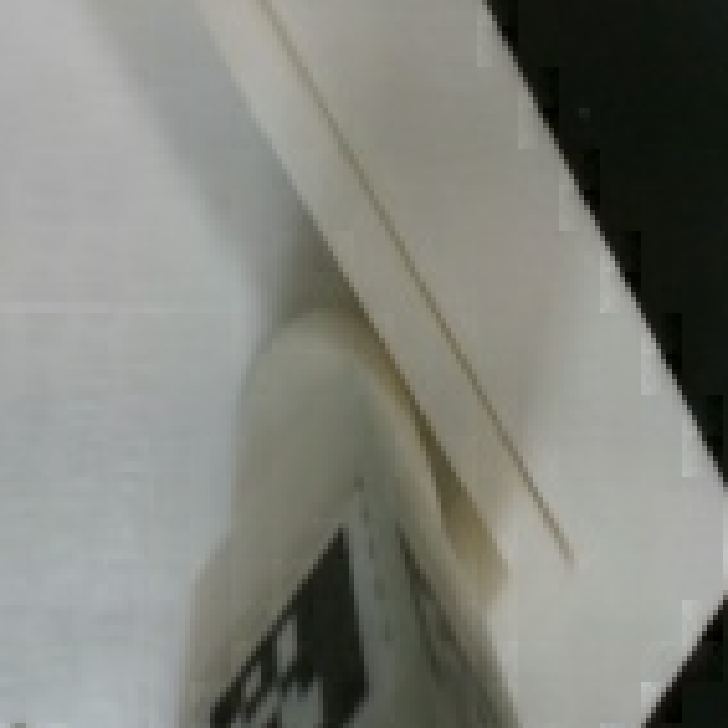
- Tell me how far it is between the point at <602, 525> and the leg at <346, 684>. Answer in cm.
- Roughly 6.3 cm.
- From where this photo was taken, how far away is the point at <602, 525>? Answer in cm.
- Roughly 12.5 cm.
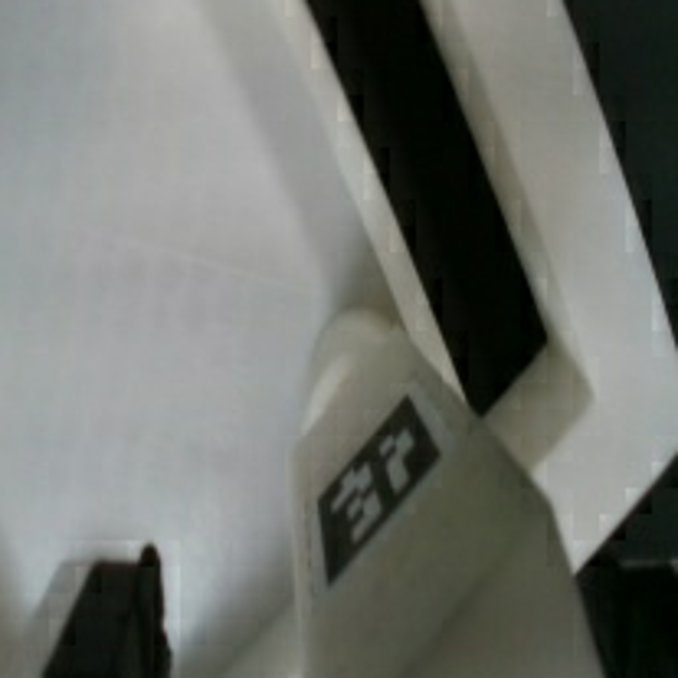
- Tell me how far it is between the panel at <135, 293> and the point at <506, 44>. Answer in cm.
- Roughly 10.6 cm.
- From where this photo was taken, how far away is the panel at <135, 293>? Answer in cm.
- Roughly 15.0 cm.
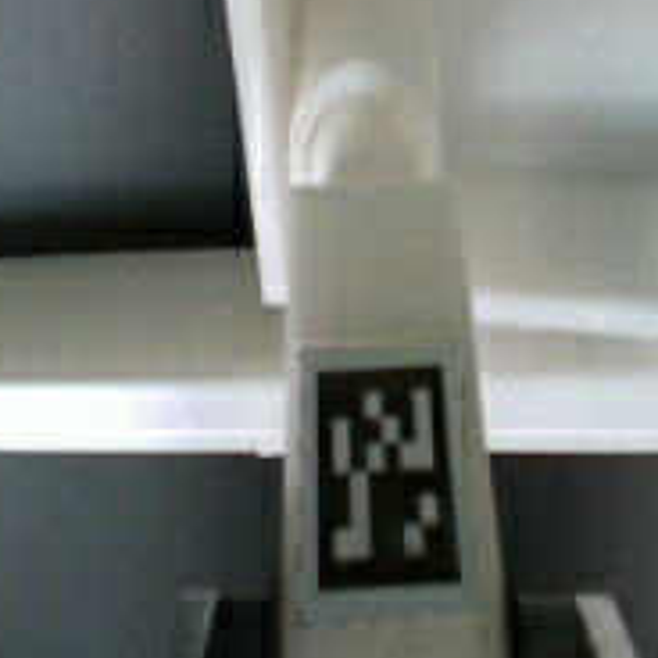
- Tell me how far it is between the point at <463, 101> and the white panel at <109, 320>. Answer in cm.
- Roughly 11.0 cm.
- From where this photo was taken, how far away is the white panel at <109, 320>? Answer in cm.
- Roughly 17.5 cm.
